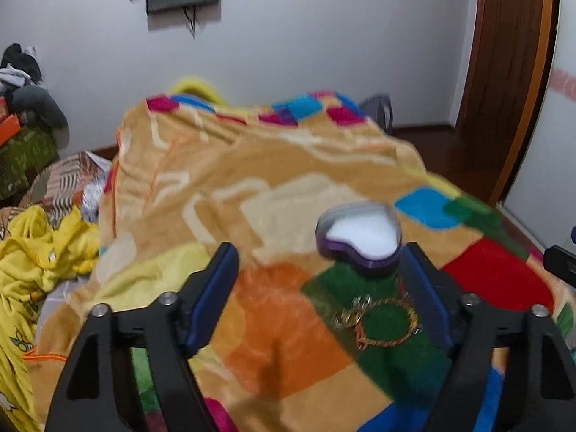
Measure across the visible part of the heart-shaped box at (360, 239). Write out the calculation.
Real span: about 10.2 cm
Opposite edges: (315, 239), (401, 239)
Span in the image = 401 - 315 = 86 px
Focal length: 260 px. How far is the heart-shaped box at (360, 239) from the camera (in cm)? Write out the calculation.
Distance from the camera = focal length * real span / span in the image = 260 * 10.2 / 86 = 30.8 cm
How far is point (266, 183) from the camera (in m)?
0.411
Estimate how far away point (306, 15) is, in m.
1.275
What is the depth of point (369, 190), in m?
0.437
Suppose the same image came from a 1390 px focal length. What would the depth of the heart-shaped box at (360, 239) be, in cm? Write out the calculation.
Distance from the camera = focal length * real span / span in the image = 1390 * 10.2 / 86 = 164.9 cm
